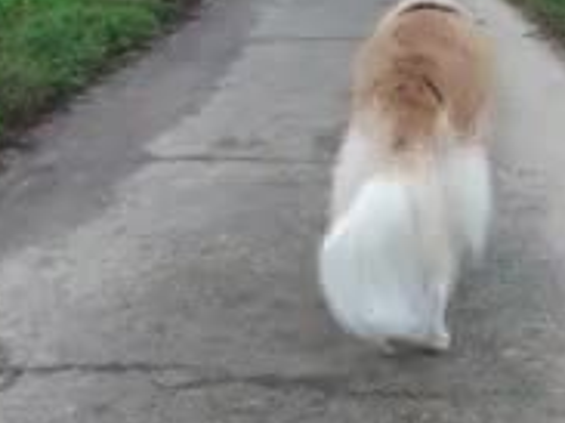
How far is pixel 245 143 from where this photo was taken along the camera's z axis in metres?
8.00

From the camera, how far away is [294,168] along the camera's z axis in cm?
726

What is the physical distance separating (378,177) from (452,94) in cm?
73

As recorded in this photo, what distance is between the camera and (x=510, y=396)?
410 centimetres

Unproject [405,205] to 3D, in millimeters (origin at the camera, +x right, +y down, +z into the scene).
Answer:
(388, -21, 3878)

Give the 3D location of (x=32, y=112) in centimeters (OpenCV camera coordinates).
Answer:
(-163, -64, 875)

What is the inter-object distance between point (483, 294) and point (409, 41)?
1.08m

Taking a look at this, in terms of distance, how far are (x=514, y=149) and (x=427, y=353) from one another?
11.4 feet

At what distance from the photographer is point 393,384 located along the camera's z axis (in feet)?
13.9

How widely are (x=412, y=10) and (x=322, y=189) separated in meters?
1.46

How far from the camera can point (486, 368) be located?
434 cm

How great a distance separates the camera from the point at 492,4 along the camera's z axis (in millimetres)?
16278

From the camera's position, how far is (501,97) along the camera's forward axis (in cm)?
942

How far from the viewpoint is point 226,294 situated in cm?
520

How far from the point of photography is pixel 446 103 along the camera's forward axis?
14.3 feet

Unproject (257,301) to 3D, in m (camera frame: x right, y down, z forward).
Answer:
(-0.09, 0.37, 5.11)
